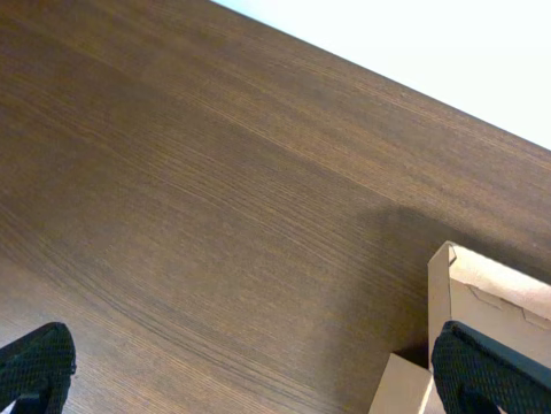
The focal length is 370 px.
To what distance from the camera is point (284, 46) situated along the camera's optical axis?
50.4 centimetres

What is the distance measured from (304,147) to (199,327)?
0.253 meters

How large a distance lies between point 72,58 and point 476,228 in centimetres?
56.9

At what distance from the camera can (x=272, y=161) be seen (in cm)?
47.1

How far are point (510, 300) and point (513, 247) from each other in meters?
0.069

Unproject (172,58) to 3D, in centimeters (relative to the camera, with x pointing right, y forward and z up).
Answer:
(-13.9, 49.5, 20.0)

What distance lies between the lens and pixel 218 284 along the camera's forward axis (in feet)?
1.439

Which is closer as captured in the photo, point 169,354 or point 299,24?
point 169,354

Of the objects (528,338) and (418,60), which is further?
(418,60)

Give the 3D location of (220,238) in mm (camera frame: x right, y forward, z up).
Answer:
(-66, 450, -38)

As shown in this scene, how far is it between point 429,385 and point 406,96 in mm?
347

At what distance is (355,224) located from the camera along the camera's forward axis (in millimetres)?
459

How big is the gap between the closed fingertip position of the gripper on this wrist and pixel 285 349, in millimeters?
356

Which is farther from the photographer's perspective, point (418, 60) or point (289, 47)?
point (289, 47)

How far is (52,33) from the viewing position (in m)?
0.498

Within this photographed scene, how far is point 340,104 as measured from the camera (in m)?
0.490

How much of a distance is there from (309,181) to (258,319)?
177 mm

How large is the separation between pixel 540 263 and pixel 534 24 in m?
0.273

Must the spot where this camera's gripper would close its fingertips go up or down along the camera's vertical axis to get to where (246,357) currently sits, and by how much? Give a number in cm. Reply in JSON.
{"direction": "down", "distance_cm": 13.7}

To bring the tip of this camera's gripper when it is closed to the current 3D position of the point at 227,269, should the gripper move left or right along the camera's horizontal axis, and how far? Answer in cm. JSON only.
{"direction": "left", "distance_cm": 5.2}

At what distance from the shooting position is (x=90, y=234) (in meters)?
0.445

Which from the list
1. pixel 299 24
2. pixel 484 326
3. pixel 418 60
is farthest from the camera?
pixel 299 24

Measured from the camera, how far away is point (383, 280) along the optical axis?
17.58 inches

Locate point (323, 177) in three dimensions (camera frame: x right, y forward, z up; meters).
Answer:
(0.059, 0.469, 0.037)

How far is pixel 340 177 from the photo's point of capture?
470 millimetres

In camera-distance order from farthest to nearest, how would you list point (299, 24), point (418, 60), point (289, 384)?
point (299, 24)
point (418, 60)
point (289, 384)

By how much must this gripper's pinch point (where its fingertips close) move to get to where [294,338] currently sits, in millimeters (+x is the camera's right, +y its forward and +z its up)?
(26, 334, -117)
